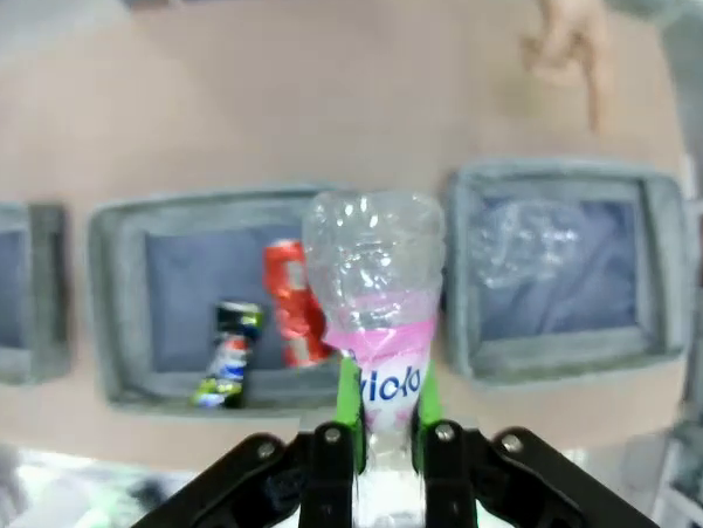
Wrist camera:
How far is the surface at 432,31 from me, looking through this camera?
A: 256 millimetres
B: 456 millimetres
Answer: B
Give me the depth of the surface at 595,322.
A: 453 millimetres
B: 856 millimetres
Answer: A
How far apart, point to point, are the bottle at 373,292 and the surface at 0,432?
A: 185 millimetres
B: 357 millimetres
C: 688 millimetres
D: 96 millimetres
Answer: C
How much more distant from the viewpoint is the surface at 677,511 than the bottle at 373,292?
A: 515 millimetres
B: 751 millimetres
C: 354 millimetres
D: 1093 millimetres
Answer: D
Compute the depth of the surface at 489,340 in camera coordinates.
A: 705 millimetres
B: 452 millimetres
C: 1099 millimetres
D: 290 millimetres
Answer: B
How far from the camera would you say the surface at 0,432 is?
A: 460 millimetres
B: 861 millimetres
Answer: A
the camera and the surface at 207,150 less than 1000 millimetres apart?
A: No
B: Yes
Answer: B
